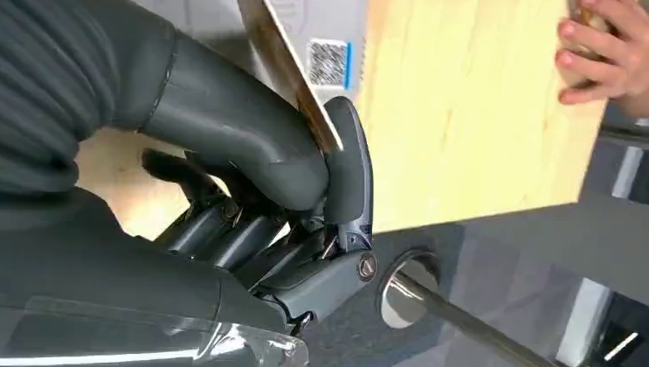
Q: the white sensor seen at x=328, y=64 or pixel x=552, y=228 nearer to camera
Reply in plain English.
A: Closer: the white sensor seen at x=328, y=64
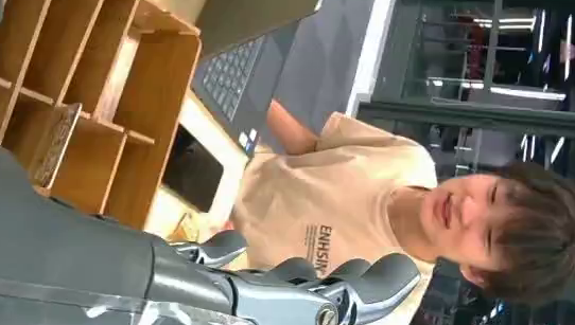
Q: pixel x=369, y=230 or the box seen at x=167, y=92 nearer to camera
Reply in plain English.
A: Closer: the box seen at x=167, y=92
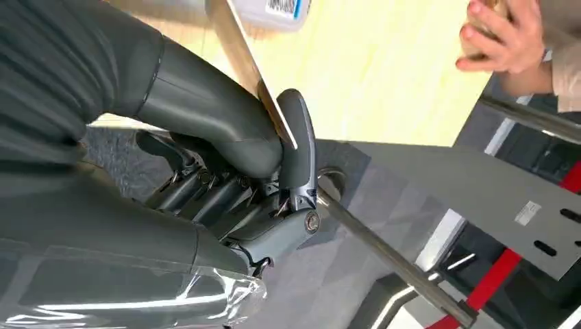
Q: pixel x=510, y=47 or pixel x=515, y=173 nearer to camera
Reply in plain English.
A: Closer: pixel x=510, y=47
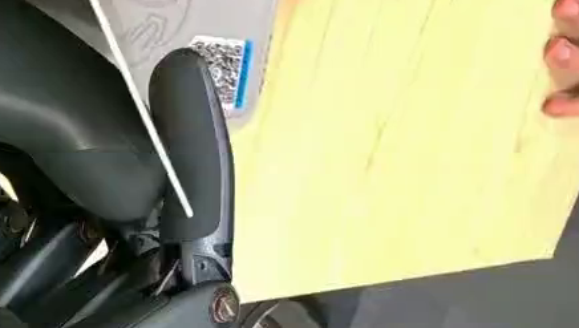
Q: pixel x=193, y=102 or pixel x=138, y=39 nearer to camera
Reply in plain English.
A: Closer: pixel x=193, y=102
